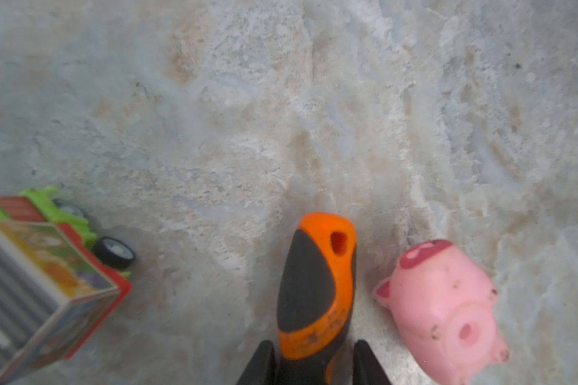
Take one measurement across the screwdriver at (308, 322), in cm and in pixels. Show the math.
Real size: about 2.3 cm
Edge pixels: (277, 319), (349, 327)
Size in pixels = sqrt((349 - 277)^2 + (327 - 319)^2) = 72 px
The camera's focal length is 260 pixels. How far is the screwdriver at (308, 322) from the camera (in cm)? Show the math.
Distance from the camera = focal length * real size / size in pixels = 260 * 2.3 / 72 = 8.3 cm
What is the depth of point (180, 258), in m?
0.103
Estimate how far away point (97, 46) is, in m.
0.110
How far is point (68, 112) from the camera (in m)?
0.106
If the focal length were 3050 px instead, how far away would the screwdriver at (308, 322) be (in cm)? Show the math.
Distance from the camera = focal length * real size / size in pixels = 3050 * 2.3 / 72 = 97.4 cm
